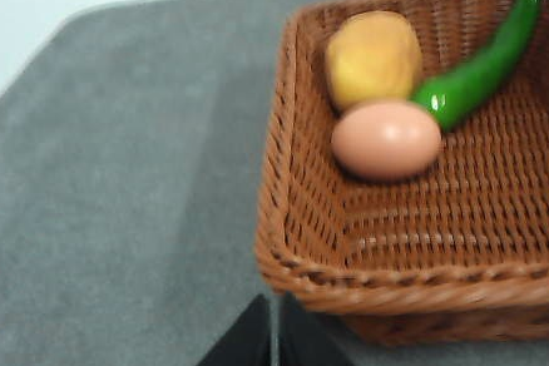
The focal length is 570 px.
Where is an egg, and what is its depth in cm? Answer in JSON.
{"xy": [386, 139], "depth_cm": 30.1}
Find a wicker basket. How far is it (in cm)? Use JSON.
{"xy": [466, 250], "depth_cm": 27.5}
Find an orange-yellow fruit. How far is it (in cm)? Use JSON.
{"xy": [372, 58], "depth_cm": 34.2}
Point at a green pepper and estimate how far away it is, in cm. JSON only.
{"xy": [485, 67], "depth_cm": 35.6}
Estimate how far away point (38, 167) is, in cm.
42.0
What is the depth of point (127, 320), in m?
0.28
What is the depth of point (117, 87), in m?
0.52
